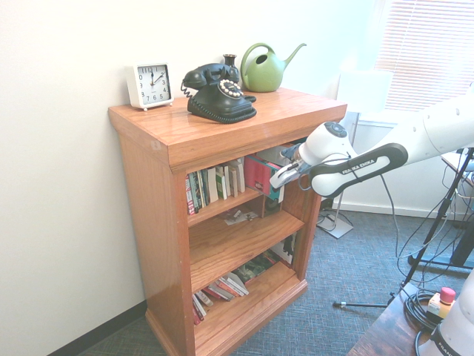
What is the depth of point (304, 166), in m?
0.903
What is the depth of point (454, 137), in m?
0.605
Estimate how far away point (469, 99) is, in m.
0.586
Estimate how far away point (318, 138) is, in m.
0.829
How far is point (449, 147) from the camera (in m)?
0.626
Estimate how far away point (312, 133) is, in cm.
85.5
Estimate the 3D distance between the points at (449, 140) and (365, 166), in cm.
17.0
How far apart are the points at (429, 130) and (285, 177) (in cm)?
38.9
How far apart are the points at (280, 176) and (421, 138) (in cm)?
38.6
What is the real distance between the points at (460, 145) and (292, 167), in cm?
41.3
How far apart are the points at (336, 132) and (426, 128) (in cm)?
21.9
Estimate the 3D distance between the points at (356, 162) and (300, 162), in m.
0.212
